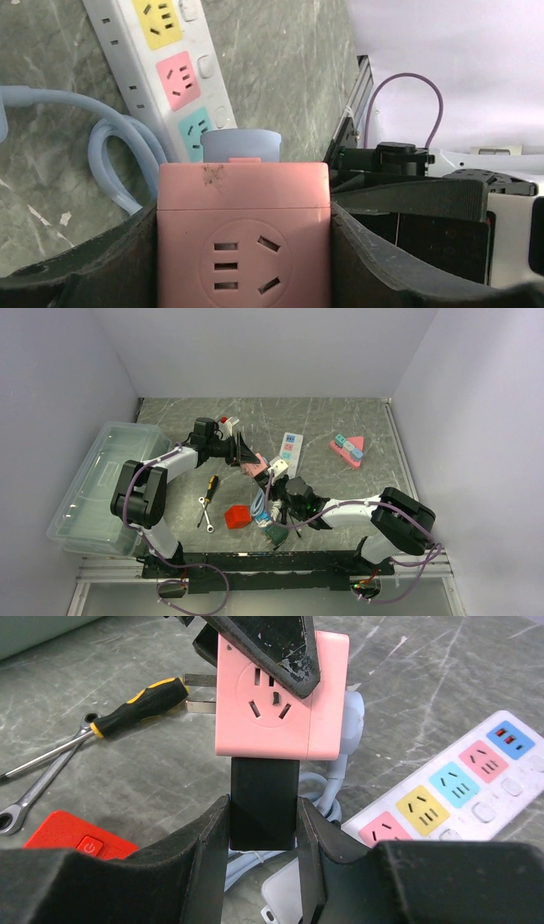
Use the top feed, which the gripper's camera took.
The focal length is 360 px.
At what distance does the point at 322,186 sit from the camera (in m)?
0.120

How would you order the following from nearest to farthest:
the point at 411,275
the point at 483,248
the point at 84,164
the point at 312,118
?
the point at 411,275 < the point at 483,248 < the point at 84,164 < the point at 312,118

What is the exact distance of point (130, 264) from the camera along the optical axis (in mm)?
94

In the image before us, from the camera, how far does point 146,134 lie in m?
0.235

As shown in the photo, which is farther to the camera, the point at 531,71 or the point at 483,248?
the point at 531,71

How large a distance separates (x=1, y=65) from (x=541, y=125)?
87.8 centimetres

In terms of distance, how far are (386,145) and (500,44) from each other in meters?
0.320

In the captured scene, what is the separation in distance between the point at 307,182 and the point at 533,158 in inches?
18.92

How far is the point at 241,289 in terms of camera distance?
11.3cm

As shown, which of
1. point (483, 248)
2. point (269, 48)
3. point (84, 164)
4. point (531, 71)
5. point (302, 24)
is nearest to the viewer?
point (483, 248)

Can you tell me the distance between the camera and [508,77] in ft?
2.262

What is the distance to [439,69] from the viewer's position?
73.3 centimetres

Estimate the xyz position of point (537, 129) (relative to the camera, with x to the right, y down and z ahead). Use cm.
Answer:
(54.7, -5.1, 73.9)

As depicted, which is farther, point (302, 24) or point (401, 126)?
point (401, 126)

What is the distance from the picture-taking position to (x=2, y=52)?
0.179 metres

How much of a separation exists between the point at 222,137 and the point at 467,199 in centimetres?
14.3

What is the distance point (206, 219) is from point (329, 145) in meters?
0.492

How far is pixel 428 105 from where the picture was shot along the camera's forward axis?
802 mm

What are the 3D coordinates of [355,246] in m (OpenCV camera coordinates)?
(0.022, 0.025, 0.096)

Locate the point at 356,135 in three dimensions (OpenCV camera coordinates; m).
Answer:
(0.158, -0.034, 0.678)

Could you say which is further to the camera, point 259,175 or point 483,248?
point 483,248

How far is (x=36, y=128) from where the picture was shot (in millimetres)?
194

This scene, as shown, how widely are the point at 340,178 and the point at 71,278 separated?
20.4 centimetres
